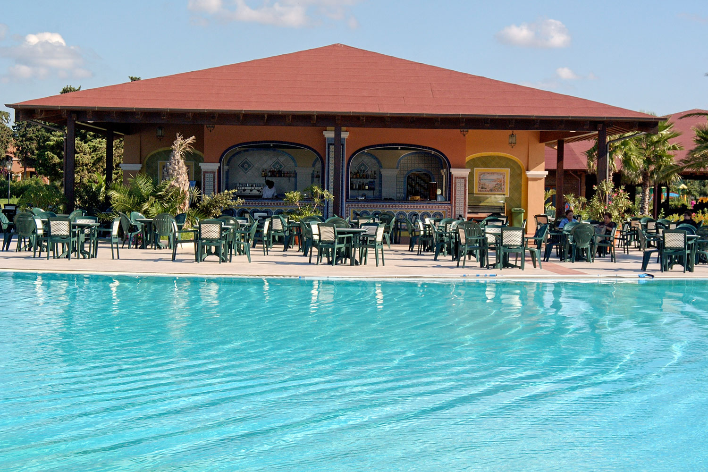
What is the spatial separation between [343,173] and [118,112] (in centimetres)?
626

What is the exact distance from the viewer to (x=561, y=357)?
664 cm

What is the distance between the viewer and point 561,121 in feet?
60.4

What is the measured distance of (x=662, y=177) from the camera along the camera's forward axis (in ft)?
73.2

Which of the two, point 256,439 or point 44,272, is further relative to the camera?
point 44,272

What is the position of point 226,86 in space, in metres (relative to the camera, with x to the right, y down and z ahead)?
(-3.63, -4.26, 19.72)

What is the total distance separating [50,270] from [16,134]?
181 ft

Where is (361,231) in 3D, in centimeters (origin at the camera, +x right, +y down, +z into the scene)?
(14, -10, 1339)

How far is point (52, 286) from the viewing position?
10594 millimetres

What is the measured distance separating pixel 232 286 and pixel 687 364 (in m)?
6.86

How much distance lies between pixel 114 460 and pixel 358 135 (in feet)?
59.5

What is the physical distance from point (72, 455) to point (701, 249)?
46.3ft

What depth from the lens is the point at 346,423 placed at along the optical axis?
472cm

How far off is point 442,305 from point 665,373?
12.5ft

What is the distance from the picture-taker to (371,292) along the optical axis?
10648mm

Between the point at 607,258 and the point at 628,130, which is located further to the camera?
the point at 628,130

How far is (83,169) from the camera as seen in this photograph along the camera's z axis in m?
35.8

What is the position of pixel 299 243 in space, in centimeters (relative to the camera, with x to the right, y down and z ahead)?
(-148, 21, 1855)

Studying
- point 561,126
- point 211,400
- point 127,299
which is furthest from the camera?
point 561,126

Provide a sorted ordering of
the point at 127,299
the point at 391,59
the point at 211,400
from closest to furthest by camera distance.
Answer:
the point at 211,400
the point at 127,299
the point at 391,59

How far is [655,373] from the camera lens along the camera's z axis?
6082 mm

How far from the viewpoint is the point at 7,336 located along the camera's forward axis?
23.1 ft

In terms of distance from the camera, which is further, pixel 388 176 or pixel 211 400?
pixel 388 176
